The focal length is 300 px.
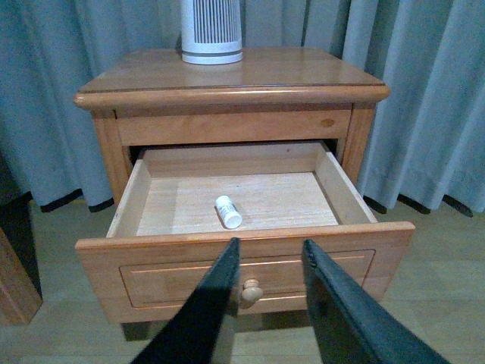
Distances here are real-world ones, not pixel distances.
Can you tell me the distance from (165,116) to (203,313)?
1.431 ft

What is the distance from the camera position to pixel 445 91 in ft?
2.80

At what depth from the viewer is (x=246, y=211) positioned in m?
0.51

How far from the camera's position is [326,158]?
0.54 metres

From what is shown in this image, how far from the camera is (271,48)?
2.497 ft

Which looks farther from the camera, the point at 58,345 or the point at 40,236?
the point at 40,236

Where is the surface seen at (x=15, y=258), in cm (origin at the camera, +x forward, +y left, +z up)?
(61.9, 46.9, -15.0)

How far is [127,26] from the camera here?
0.73 meters

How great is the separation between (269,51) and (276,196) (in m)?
0.40

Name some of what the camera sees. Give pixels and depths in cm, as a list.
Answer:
- tiny white medicine bottle (228,211): 46.6 cm

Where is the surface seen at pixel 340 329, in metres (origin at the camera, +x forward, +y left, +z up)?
(0.070, -0.023, -0.033)

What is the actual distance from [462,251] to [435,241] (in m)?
0.07

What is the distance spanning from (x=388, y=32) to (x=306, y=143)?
0.44 metres

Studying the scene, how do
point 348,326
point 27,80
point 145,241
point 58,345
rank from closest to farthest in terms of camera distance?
1. point 348,326
2. point 145,241
3. point 58,345
4. point 27,80

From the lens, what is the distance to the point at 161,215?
19.59 inches

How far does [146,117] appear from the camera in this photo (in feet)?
1.52

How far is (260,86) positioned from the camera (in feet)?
1.50

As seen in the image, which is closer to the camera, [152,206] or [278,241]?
[278,241]
